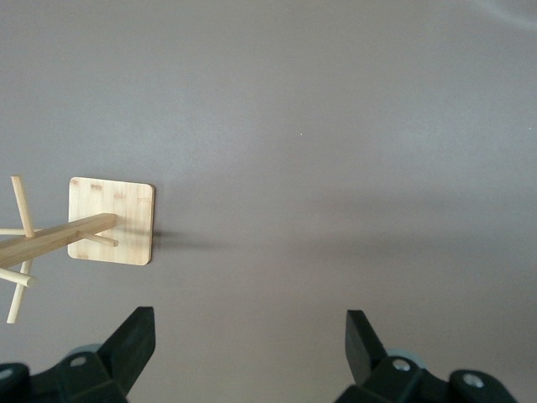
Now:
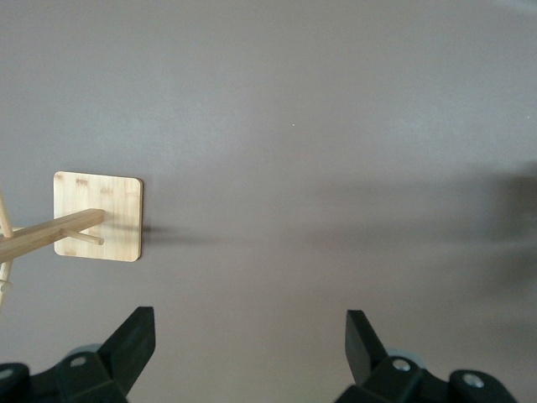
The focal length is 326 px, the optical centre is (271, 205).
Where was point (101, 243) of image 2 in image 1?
[115, 245]
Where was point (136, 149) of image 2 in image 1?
[149, 156]
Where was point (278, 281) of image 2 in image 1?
[284, 287]
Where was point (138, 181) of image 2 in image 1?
[150, 187]
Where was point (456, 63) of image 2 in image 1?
[459, 76]
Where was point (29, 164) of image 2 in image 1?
[47, 169]
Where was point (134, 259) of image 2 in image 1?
[144, 263]
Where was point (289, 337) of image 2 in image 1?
[294, 342]
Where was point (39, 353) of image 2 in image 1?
[49, 354]
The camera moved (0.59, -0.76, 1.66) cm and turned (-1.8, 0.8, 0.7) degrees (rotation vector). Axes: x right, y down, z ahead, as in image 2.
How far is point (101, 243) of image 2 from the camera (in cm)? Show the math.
Match in image 1: (115, 245)
Lens distortion: small
Without the rotation = (115, 245) rotated by (1.8, -0.8, -0.7) degrees = (110, 237)
Parallax in x = 110 - 101 = 9 px, too small to triangulate
Depth ≈ 45.3 cm
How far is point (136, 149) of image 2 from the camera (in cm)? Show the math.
Match in image 1: (149, 156)
Lens distortion: small
Without the rotation = (149, 156) rotated by (1.8, -0.8, -0.7) degrees = (142, 147)
Parallax in x = 142 - 136 = 6 px, too small to triangulate
Depth ≈ 59.9 cm
